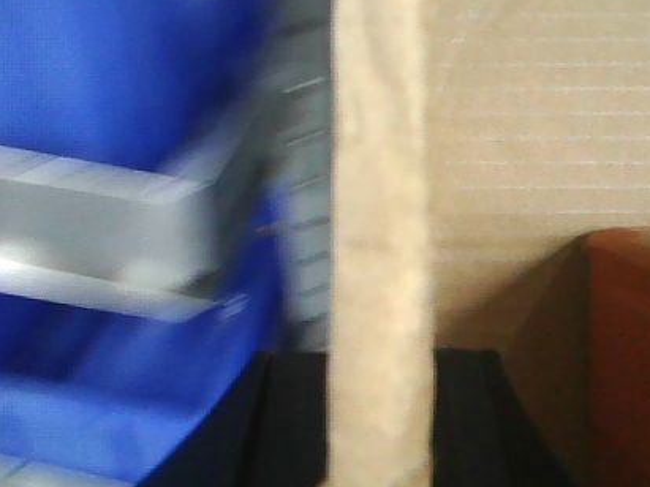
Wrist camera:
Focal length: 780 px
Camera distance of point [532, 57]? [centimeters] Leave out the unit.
25.1

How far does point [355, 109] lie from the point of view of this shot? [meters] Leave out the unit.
0.078

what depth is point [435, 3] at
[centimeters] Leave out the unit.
25.5

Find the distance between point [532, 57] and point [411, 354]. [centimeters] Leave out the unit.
19.5

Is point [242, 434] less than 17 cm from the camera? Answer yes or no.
yes

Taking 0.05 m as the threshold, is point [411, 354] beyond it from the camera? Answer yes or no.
yes

